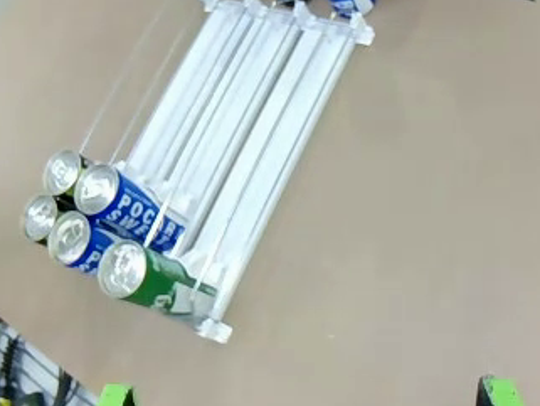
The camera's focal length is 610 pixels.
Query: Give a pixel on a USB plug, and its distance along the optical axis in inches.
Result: No USB plug in view.
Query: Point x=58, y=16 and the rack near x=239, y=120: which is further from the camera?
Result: point x=58, y=16
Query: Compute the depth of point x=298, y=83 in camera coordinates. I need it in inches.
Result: 26.8
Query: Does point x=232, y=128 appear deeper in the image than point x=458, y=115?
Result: Yes.
